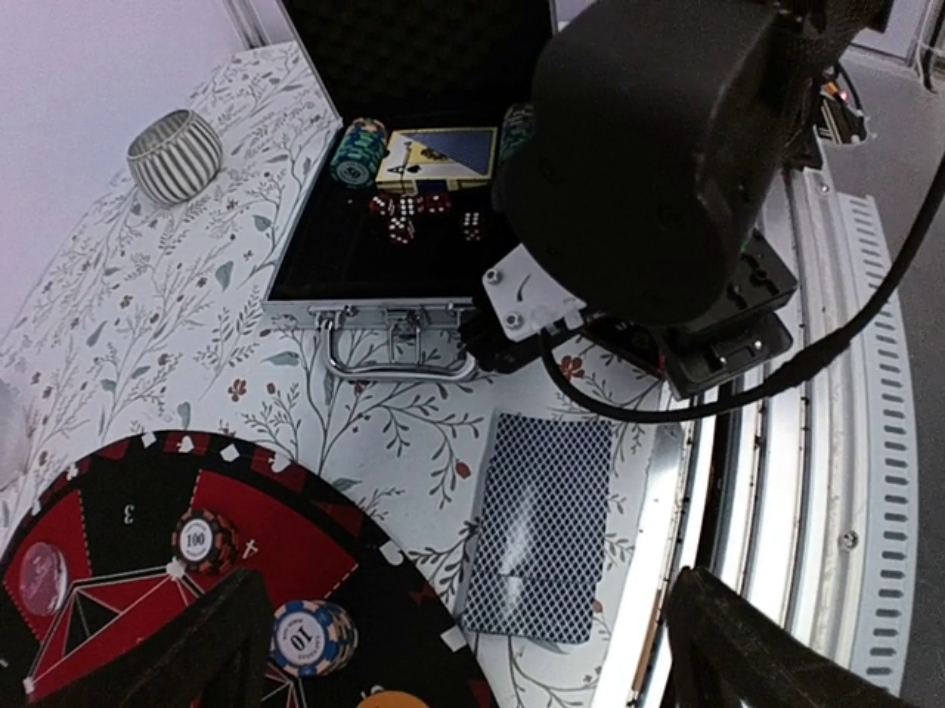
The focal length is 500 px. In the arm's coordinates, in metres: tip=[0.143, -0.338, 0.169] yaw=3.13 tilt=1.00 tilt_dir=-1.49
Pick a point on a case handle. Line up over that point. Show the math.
Case handle: at (394, 369)
Spot straight below the gripper: (516, 613)
Gap right in the picture ~ -0.070 m
Gap up in the picture ~ 0.144 m
Picture right, in the arm's axes = (cos(yaw), sin(yaw)) = (cos(3.13), sin(3.13)) = (-1.000, 0.012)
Picture up, in the arm's axes = (-sin(yaw), cos(yaw)) = (-0.012, -1.000)
Move = gap right * picture right + gap up * picture up = -0.070 * (-1.000, 0.012) + 0.144 * (-0.012, -1.000) = (0.068, -0.145) m
New position = tip + move = (0.143, -0.338) + (0.068, -0.145) = (0.211, -0.483) m
Length of the move = sqrt(0.068**2 + (-0.145)**2) = 0.160 m
Lined up already (within 0.02 m)? 0.160 >= 0.02, so no
